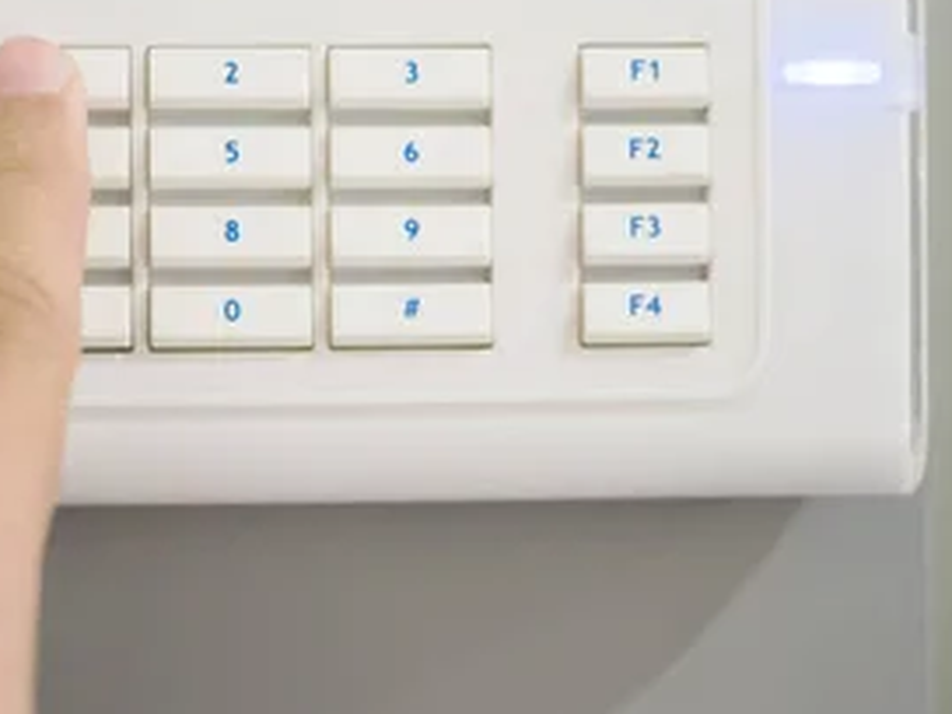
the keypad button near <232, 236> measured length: 0.02 m
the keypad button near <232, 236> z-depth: 0.31 m
